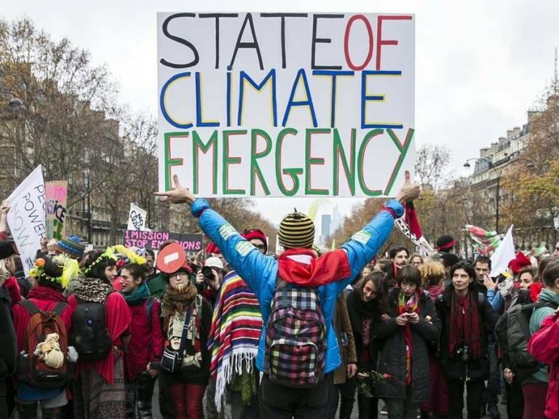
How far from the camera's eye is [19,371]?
15.9 feet

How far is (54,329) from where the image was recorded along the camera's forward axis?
16.3 feet

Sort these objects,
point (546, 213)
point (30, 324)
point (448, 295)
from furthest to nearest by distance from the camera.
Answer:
point (546, 213)
point (448, 295)
point (30, 324)

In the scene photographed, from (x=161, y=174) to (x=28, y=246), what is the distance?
3.09 metres

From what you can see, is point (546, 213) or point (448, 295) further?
point (546, 213)

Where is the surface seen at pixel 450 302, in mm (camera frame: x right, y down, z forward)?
(1701, 928, 6164)

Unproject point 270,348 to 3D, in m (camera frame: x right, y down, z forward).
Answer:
(-0.05, 0.71, 3.19)

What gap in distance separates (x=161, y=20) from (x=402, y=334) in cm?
347

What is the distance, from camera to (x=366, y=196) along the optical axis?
4.44 meters

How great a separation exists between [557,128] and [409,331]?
1459 inches

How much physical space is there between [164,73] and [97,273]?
193cm

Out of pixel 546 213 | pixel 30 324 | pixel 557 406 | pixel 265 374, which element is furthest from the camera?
pixel 546 213

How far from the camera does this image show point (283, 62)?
4605mm

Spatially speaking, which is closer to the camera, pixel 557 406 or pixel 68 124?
pixel 557 406

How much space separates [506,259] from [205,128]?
6.31 metres

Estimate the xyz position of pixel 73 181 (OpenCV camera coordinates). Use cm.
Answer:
(-1106, -151, 3341)

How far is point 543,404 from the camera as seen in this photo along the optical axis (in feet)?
16.7

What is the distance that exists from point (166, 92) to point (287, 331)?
7.12ft

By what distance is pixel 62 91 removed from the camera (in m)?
31.1

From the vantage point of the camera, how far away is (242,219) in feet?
228

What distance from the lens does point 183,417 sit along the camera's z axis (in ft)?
18.1

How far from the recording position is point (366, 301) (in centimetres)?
574
